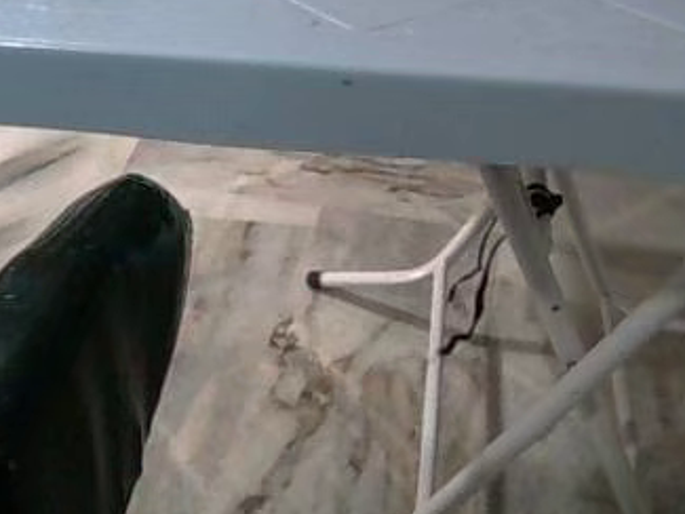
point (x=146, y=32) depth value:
36 cm
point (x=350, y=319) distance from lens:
125 cm
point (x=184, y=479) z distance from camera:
105 cm
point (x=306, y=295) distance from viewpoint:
129 cm
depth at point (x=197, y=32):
36 cm
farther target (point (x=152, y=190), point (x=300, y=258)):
point (x=300, y=258)
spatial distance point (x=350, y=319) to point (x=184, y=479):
34 cm
